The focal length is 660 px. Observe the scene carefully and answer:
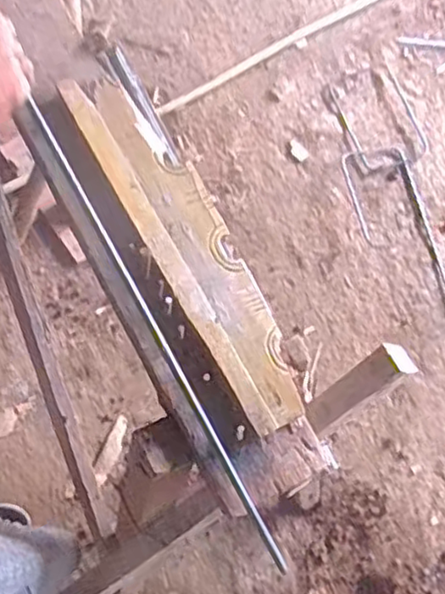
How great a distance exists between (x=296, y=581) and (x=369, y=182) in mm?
955

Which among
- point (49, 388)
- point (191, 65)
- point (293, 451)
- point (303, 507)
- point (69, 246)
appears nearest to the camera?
point (293, 451)

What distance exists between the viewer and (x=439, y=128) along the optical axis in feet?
5.789

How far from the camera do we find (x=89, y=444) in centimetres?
141.5

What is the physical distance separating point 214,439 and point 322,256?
1012 millimetres

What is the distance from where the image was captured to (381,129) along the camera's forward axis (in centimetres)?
175.3

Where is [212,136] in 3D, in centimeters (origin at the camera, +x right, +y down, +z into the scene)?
(-2.9, -40.2, 172.6)

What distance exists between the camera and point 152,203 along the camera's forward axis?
72.5 centimetres

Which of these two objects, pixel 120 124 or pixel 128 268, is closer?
pixel 128 268

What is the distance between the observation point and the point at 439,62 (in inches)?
72.34

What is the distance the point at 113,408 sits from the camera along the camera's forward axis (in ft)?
4.751

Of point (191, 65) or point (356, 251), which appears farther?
point (191, 65)

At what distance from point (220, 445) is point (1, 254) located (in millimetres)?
498

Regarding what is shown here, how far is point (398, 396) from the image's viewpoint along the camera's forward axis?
151.5cm

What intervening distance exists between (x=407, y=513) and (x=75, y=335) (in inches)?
32.89

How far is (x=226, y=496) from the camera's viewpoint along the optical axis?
658mm

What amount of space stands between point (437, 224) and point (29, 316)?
104.5 cm

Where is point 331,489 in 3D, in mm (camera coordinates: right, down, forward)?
(237, 419, 1432)

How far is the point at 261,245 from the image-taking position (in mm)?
1636

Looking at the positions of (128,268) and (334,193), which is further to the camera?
(334,193)

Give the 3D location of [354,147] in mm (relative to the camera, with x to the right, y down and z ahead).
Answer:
(327, -370, 1733)

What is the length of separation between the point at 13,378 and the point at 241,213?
0.674 meters

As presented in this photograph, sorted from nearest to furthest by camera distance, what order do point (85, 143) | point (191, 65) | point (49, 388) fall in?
point (85, 143), point (49, 388), point (191, 65)
